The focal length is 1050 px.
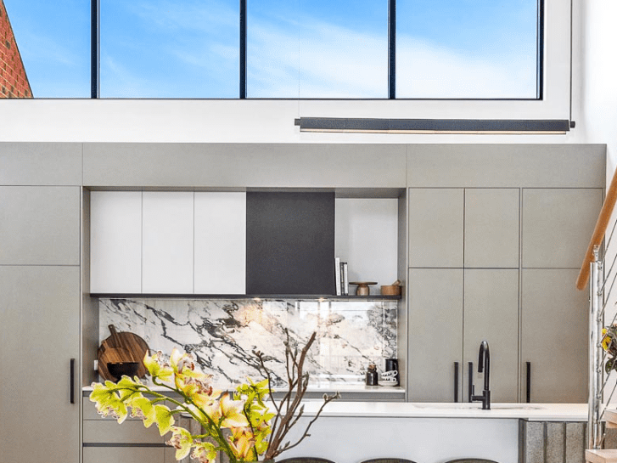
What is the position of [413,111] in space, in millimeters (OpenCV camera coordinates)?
(750, -850, 7421)

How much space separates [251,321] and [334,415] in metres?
1.90

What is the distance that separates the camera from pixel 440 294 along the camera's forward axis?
6.72 metres

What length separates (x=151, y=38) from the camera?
24.8 feet

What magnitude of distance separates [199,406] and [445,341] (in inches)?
167

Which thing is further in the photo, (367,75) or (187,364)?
(367,75)

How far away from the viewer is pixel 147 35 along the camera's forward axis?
24.9ft

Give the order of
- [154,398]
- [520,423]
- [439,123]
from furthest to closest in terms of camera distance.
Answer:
[439,123] → [520,423] → [154,398]

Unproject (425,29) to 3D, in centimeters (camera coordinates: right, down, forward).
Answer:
(84, -145, 751)

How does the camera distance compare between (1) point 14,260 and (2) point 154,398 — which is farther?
(1) point 14,260

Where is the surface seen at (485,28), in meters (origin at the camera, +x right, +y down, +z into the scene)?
(1.28, -1.46, 7.48)

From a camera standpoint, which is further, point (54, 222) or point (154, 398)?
point (54, 222)

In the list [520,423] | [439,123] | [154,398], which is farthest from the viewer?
[439,123]

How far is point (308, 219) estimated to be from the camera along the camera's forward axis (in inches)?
280

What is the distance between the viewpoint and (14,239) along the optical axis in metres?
6.84

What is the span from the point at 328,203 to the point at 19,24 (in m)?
2.60

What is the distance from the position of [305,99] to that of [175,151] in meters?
1.10

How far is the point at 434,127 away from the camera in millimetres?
6524

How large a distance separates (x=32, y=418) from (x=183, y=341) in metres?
1.16

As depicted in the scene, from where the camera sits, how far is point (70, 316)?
22.3 feet

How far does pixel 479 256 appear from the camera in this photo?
6.72 meters

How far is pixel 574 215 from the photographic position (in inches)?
264

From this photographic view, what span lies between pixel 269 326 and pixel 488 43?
2.55m
